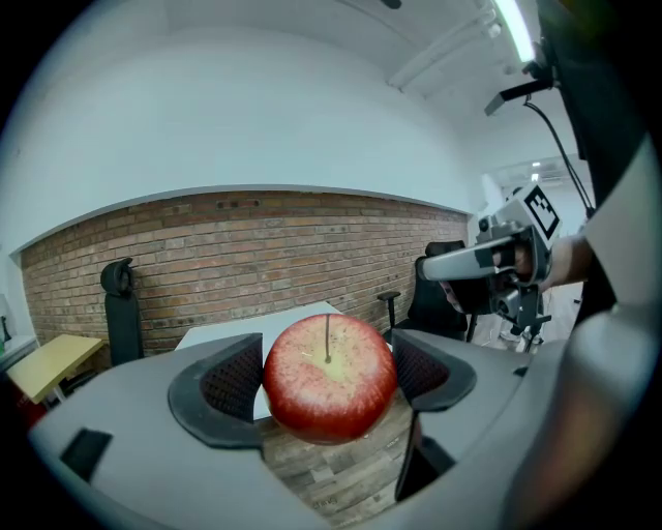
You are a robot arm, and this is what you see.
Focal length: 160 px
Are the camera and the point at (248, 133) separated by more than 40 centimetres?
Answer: yes
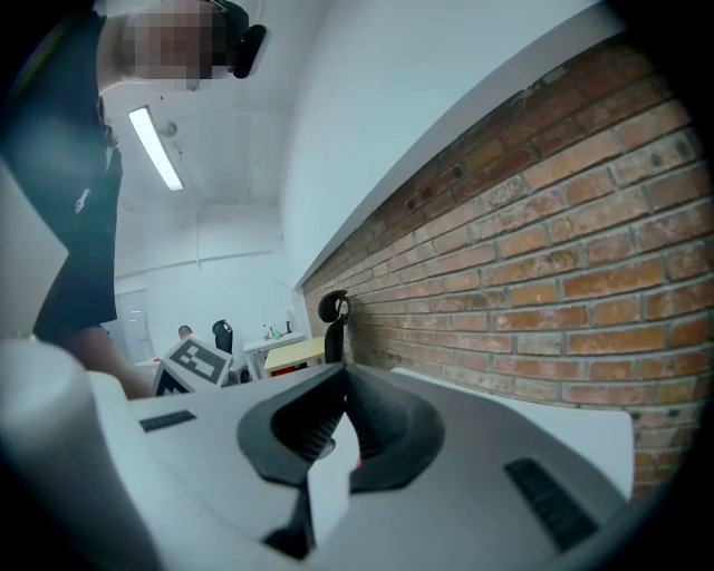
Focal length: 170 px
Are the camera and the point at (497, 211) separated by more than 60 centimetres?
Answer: no
